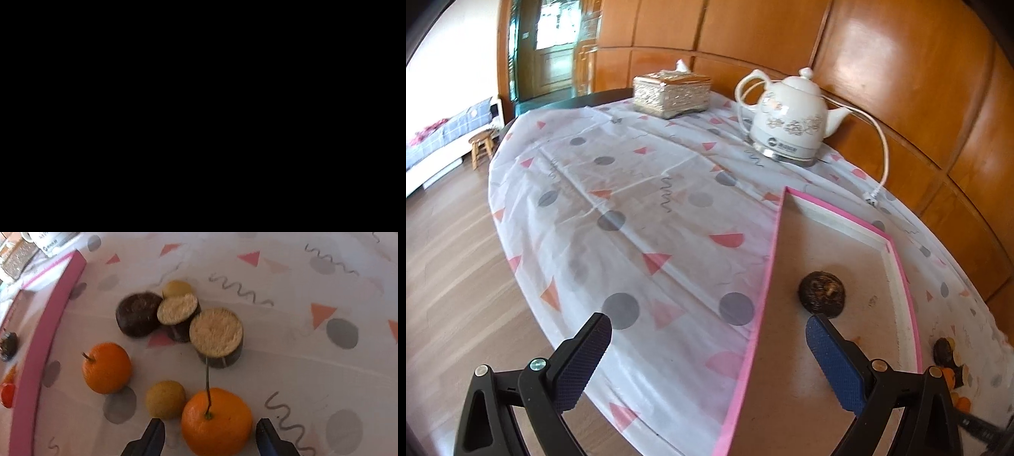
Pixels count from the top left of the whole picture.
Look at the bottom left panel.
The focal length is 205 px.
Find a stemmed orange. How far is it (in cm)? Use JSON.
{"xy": [216, 428], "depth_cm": 9.9}
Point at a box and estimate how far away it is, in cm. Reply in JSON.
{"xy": [45, 341], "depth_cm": 17.5}
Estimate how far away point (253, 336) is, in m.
0.151
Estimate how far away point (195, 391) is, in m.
0.141
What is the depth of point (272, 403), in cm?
12.9
